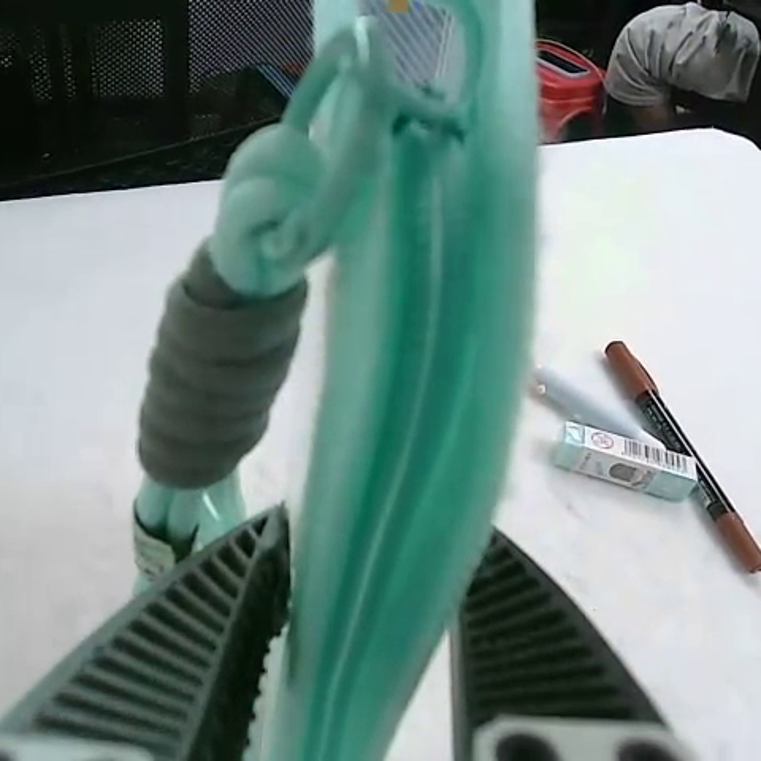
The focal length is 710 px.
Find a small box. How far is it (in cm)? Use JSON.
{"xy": [639, 466], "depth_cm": 32.2}
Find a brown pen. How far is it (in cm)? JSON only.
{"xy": [639, 387], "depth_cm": 37.2}
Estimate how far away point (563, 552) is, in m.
0.30
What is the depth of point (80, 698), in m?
0.09
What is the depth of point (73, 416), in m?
0.31
